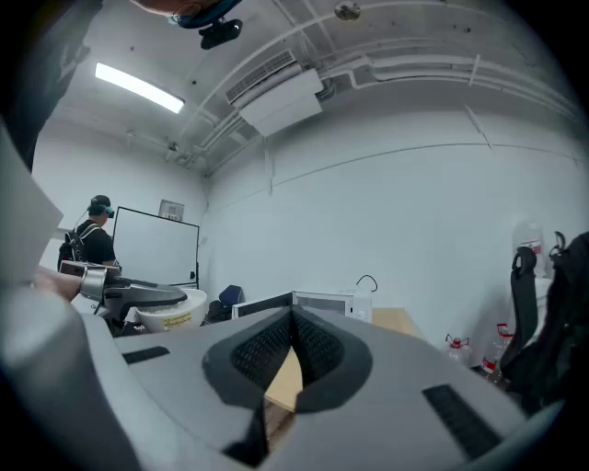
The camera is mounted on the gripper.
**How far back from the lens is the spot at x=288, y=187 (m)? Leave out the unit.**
1.554

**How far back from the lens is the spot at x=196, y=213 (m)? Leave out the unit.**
2.431

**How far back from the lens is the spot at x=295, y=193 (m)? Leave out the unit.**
1.487

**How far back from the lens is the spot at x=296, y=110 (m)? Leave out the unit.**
1.259

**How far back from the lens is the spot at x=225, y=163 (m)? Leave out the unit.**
2.358

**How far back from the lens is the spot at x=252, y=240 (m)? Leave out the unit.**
1.718

